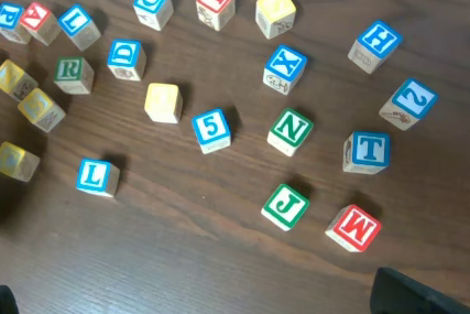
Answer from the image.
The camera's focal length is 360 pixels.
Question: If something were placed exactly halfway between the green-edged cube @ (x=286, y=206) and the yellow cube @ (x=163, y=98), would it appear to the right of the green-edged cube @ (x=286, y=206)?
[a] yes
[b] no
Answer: [b] no

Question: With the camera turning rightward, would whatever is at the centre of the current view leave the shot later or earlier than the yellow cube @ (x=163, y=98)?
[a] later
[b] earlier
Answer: [a] later

